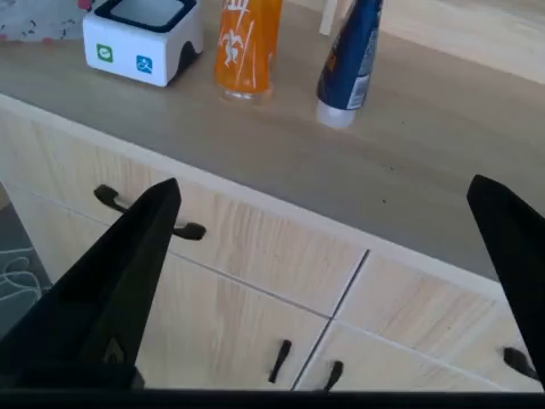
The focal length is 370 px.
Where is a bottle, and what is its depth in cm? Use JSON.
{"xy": [251, 49], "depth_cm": 38.1}
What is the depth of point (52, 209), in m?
0.491
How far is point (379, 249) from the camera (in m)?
0.339
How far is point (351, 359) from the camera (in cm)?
51.4
